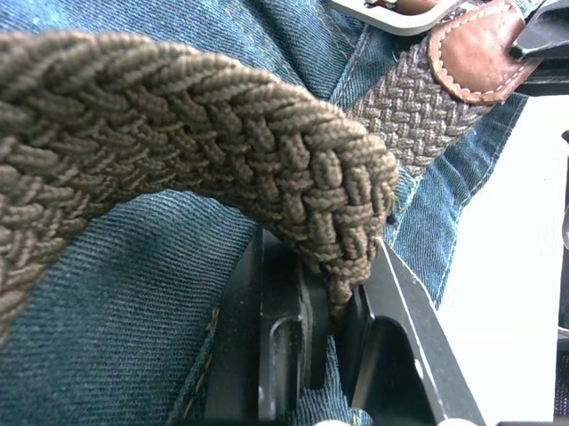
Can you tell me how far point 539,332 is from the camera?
21.1cm

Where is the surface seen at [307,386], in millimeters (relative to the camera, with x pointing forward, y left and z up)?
(66, -5, -33)

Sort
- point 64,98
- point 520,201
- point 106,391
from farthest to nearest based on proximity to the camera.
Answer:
point 520,201 > point 106,391 > point 64,98

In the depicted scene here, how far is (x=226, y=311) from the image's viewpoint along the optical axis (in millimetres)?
62

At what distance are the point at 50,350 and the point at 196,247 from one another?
1.48 inches

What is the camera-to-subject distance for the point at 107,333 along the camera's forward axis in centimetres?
7.6

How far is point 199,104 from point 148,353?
5.8cm

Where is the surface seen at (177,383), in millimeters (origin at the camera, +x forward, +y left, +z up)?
(82, 24, -40)

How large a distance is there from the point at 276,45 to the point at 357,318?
0.10 m

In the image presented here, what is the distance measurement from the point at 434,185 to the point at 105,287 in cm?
13.2

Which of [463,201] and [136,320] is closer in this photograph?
[136,320]

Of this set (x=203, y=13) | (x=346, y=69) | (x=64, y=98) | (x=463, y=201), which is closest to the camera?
(x=64, y=98)

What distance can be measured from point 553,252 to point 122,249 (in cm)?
28.7

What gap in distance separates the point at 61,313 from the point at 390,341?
2.54 inches

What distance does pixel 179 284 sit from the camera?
87 mm

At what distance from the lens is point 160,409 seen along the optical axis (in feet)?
0.26

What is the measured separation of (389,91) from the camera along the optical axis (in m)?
0.12

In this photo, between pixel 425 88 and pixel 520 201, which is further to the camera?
pixel 520 201

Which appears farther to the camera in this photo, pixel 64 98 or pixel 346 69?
pixel 346 69

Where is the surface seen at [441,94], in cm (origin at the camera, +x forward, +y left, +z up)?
(12.4, -5.7, 4.2)

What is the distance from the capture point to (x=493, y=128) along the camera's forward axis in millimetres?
189

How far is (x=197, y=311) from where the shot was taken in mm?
89

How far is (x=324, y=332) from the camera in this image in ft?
0.21
